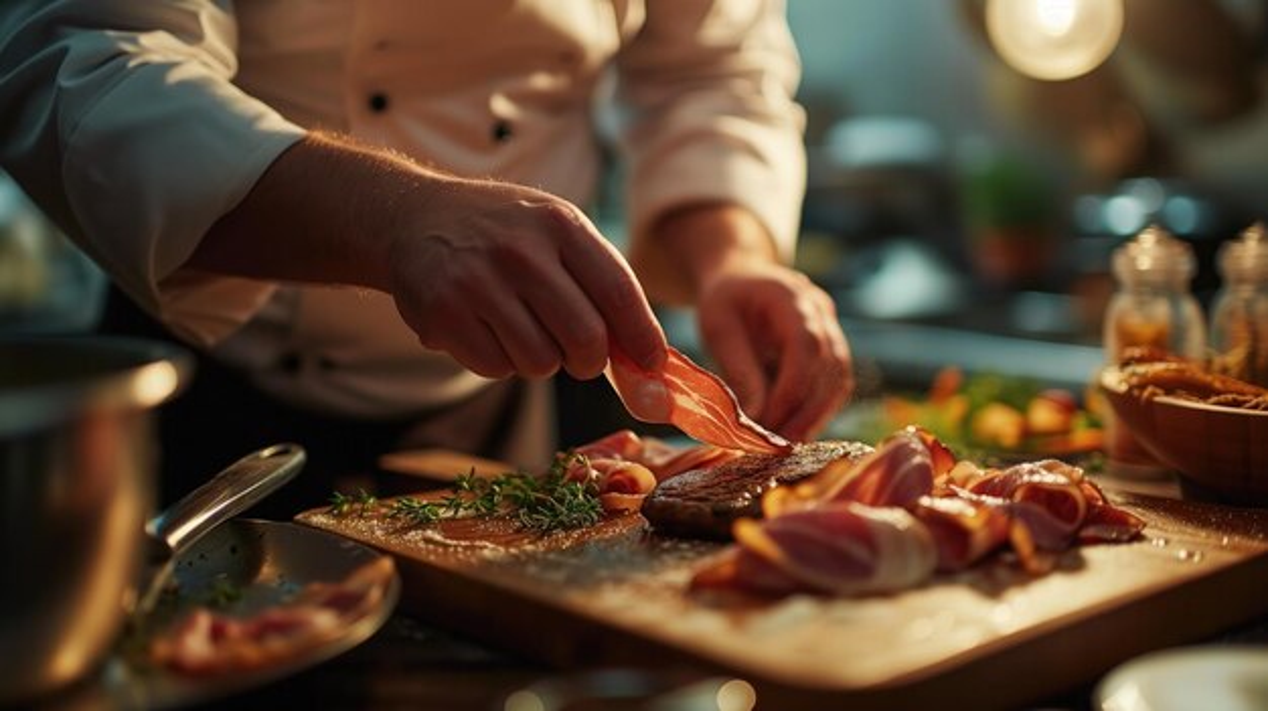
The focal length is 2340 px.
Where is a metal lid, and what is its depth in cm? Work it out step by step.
Location: (1155, 258)
Edge pixels: (1115, 260), (1194, 258)
Apparent size = sqrt((1194 - 1115)^2 + (260 - 258)^2) = 79 px
Actual size: about 4.6 cm
Distance = focal length * actual size / apparent size = 2340 * 4.6 / 79 = 136.3 cm
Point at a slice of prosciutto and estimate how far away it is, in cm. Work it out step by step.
Location: (825, 551)
Edge pixels: (697, 572), (932, 543)
Apparent size = sqrt((932 - 697)^2 + (572 - 543)^2) = 237 px
Actual size: about 10.1 cm
Distance = focal length * actual size / apparent size = 2340 * 10.1 / 237 = 99.7 cm
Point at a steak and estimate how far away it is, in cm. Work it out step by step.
Location: (736, 489)
Edge pixels: (649, 521), (865, 444)
Apparent size = sqrt((865 - 649)^2 + (521 - 444)^2) = 229 px
Actual size: about 11.1 cm
Distance = focal length * actual size / apparent size = 2340 * 11.1 / 229 = 113.4 cm
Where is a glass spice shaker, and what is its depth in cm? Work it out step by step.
Location: (1149, 323)
Edge pixels: (1129, 475), (1163, 229)
Apparent size = sqrt((1163 - 1129)^2 + (475 - 229)^2) = 248 px
Actual size: about 14.5 cm
Distance = focal length * actual size / apparent size = 2340 * 14.5 / 248 = 136.8 cm
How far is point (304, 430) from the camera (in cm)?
151.0
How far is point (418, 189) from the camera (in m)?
1.125
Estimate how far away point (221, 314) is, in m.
1.364
